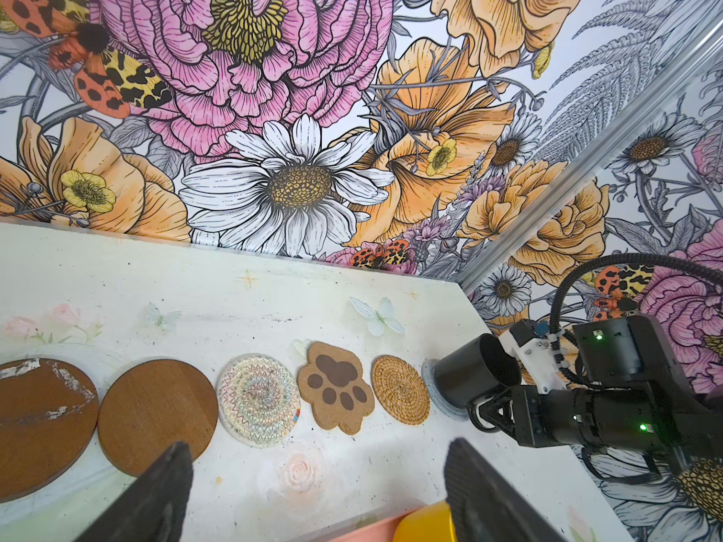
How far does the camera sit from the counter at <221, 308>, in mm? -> Around 452mm.
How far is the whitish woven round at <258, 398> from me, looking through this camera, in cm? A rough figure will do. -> Around 38cm.
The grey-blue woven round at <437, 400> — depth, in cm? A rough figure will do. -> Around 52cm.
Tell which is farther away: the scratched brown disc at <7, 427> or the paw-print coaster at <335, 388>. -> The paw-print coaster.
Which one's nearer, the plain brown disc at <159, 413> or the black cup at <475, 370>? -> The plain brown disc.
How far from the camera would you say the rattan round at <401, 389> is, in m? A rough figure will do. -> Around 0.50m.
